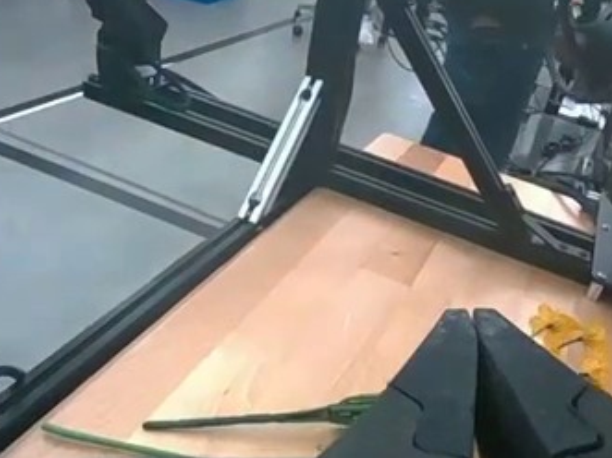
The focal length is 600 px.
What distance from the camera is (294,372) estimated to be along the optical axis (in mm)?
406

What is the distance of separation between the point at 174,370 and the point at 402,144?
44.5 centimetres

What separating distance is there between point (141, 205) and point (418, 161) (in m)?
1.45

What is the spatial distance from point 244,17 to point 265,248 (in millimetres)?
3574

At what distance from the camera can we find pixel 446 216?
57.8 cm

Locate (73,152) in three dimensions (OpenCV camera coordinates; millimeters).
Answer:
(-784, -263, 2250)

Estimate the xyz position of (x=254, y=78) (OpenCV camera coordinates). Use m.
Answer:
(-0.240, -0.743, 3.076)

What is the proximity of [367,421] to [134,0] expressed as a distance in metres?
0.67

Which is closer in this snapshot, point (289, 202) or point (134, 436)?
point (134, 436)

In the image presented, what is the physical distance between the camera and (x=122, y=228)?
74.53 inches

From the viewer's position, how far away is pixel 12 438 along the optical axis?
349 millimetres

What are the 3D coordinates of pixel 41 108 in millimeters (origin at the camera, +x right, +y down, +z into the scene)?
(-986, -460, 2511)

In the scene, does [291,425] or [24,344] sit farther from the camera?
[24,344]

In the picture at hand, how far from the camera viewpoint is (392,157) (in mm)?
708

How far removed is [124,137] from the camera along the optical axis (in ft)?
7.88

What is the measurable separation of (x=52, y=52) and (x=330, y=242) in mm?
2834

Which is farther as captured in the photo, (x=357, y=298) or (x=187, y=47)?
(x=187, y=47)

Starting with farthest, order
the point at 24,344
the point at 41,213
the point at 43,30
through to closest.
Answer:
1. the point at 43,30
2. the point at 41,213
3. the point at 24,344

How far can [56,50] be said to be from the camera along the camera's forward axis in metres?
3.03

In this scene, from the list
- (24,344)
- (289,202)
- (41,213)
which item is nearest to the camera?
(289,202)

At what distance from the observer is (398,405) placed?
0.07 meters

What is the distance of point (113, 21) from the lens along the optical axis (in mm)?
660

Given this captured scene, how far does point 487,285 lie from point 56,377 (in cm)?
33.5
